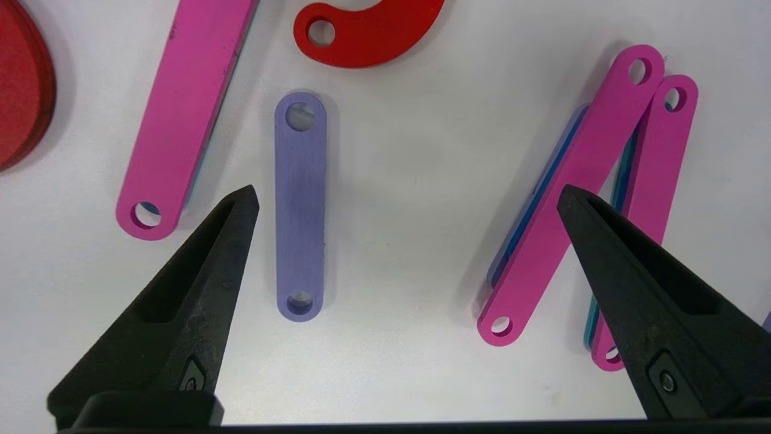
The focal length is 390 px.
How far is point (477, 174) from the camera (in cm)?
15.7
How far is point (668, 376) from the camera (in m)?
0.076
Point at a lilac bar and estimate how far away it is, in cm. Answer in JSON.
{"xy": [299, 204], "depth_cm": 14.3}
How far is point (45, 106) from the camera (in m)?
0.125
